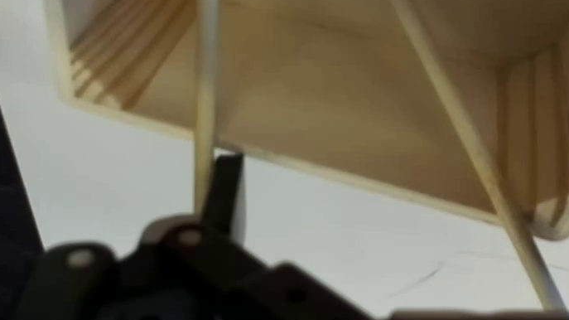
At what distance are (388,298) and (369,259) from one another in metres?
0.03

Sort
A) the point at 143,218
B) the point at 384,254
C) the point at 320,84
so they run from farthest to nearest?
the point at 143,218, the point at 384,254, the point at 320,84

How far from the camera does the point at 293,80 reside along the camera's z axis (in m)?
0.17

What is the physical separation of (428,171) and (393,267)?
0.13 metres

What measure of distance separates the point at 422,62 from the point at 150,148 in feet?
0.42

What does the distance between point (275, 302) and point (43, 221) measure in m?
0.26

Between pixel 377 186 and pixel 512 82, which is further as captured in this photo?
pixel 512 82

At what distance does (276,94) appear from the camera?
16.7cm

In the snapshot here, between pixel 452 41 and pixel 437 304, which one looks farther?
pixel 437 304

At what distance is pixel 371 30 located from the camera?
18.9cm

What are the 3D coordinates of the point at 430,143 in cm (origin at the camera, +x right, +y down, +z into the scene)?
(3.8, -0.5, 16.0)

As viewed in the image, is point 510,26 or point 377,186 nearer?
point 377,186

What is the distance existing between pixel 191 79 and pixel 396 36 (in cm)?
6.7

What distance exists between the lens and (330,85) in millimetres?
172

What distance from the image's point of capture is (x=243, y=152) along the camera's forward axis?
0.15 meters

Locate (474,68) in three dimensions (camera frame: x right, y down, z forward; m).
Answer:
(0.059, -0.028, 0.186)

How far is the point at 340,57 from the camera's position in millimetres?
182

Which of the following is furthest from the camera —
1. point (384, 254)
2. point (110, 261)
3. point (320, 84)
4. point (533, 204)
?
point (384, 254)

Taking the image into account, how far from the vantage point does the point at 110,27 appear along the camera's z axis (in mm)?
156

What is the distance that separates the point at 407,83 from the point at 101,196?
0.565 feet

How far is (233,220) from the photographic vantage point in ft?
0.43

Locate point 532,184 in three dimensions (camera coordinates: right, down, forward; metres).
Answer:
(0.060, 0.006, 0.147)

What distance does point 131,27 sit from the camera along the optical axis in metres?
0.16
